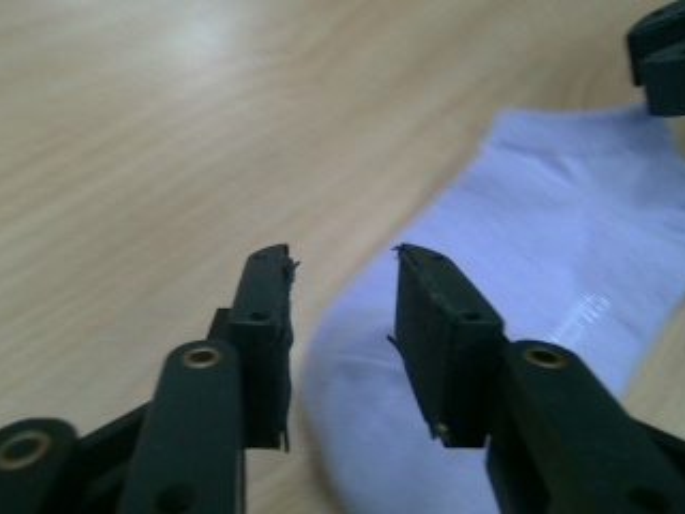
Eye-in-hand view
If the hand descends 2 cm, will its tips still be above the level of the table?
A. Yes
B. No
A
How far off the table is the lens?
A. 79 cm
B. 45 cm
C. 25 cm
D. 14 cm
D
